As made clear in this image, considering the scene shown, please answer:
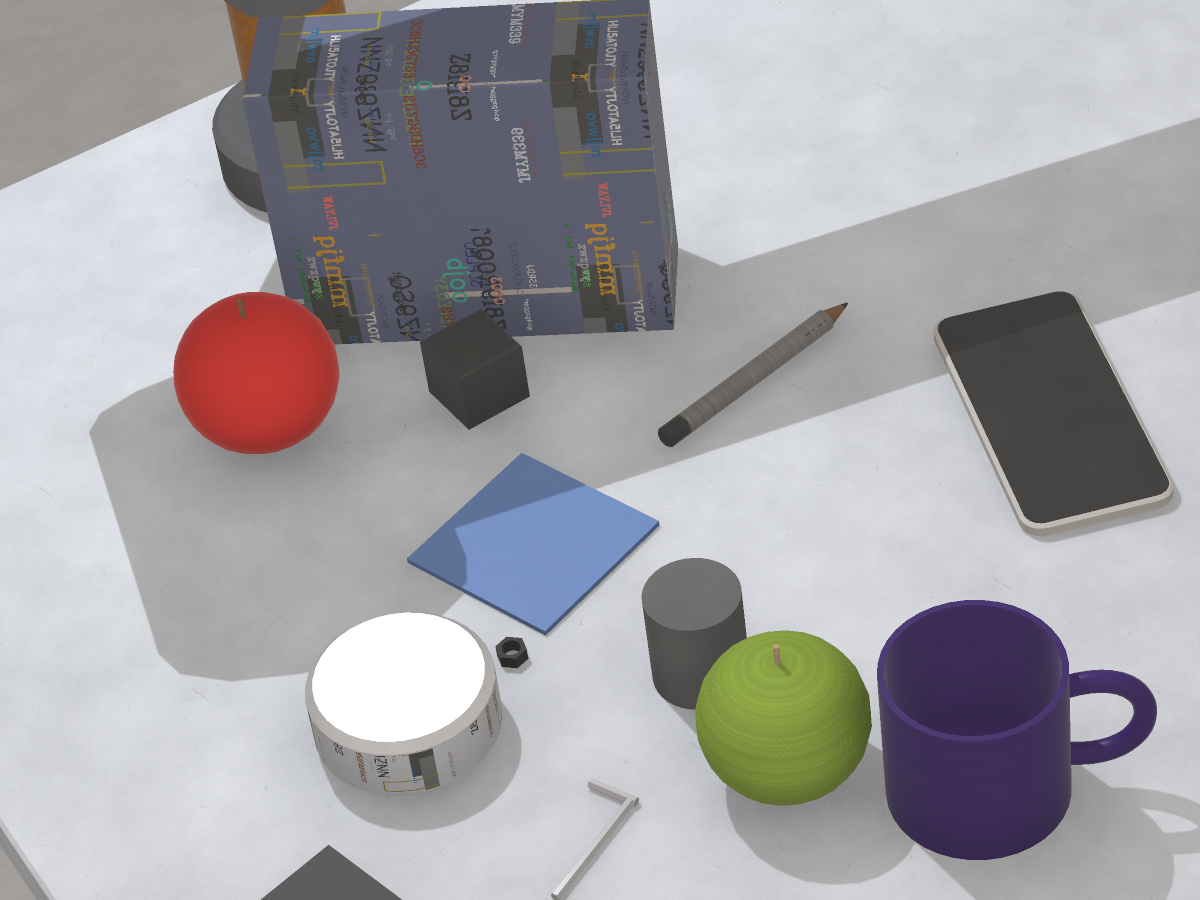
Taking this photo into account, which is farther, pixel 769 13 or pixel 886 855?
pixel 769 13

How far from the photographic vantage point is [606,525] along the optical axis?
171.4cm

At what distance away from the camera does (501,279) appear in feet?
5.88

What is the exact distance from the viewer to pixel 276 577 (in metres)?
1.72

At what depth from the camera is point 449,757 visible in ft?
5.24

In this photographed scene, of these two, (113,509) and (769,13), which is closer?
(113,509)

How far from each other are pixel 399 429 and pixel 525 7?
213mm

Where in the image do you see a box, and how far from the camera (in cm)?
(467, 168), 174.5 cm

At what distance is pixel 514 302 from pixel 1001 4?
352 millimetres

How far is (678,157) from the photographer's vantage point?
1.91m

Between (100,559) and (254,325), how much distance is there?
0.13m

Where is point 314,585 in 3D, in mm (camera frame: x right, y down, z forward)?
(-134, 63, 1710)

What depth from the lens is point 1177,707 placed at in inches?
63.04

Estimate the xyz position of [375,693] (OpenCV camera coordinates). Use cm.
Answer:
(-9.9, 10.7, 160.9)

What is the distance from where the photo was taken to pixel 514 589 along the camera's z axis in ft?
5.55

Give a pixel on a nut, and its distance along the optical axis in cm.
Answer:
(511, 646), 166.5 cm

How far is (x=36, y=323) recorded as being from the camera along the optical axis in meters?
1.87

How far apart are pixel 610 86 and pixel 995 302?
0.768 ft

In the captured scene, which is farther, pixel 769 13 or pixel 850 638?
pixel 769 13
